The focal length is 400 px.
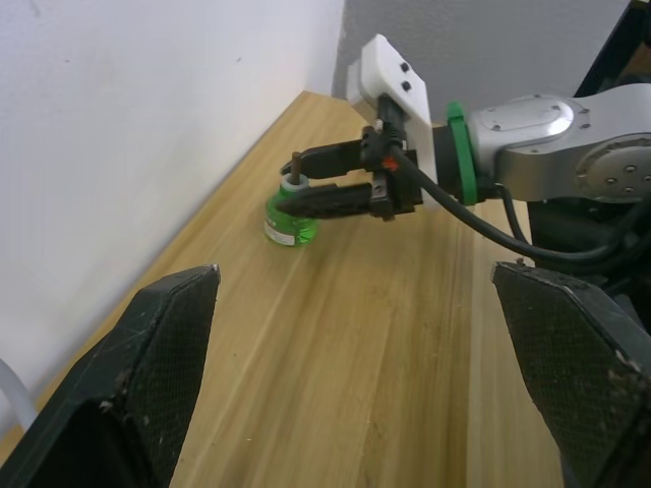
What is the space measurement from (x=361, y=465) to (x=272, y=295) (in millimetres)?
123

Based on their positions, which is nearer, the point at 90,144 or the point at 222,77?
the point at 90,144

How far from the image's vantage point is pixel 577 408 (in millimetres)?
69

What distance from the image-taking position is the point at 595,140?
0.723 feet

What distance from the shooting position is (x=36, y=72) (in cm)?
17.0

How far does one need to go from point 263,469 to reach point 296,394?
0.043m

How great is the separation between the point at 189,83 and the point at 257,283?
14.6 centimetres

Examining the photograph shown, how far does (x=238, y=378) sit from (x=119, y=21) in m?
0.202

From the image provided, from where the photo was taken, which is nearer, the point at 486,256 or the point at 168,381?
the point at 168,381

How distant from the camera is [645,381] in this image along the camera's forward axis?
0.057 metres

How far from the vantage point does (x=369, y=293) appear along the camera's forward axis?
0.297 meters

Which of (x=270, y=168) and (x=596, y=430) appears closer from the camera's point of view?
(x=596, y=430)

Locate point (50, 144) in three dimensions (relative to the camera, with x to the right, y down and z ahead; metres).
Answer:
(-0.126, -0.044, 0.186)

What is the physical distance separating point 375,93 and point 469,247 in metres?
0.192

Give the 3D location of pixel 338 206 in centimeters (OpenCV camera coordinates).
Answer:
(1.0, -2.3, 27.8)

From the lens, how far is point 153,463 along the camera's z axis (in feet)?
0.212

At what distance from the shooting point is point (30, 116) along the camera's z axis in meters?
0.172

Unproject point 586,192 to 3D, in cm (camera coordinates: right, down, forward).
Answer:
(16.2, -3.0, 24.5)

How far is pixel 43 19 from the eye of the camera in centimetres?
16.7

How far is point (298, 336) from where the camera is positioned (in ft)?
0.856

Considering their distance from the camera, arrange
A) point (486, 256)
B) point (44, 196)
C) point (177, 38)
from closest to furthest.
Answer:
point (44, 196) → point (177, 38) → point (486, 256)

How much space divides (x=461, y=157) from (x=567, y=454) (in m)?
0.202

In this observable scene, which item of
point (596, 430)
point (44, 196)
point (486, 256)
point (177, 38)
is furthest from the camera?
point (486, 256)
